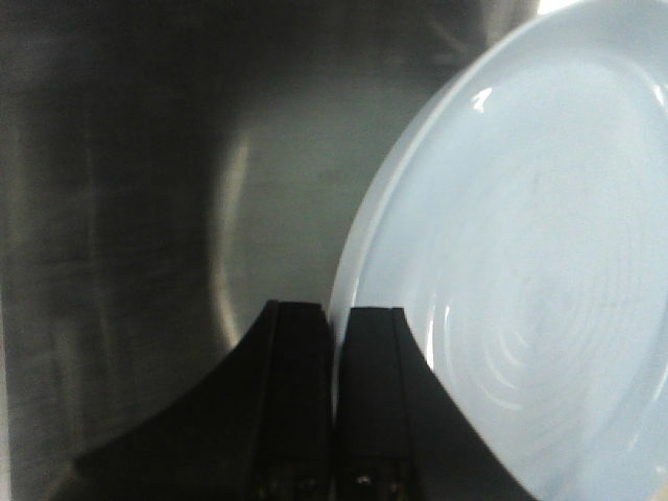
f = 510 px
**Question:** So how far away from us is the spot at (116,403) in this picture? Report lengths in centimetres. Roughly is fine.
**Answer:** 21

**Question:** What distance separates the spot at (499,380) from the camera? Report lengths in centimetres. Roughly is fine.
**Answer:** 16

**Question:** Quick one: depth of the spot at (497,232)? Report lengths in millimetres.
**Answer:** 154

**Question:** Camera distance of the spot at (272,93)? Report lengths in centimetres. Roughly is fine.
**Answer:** 24

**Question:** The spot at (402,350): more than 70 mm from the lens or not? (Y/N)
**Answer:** Y

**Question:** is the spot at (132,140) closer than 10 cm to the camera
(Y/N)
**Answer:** N

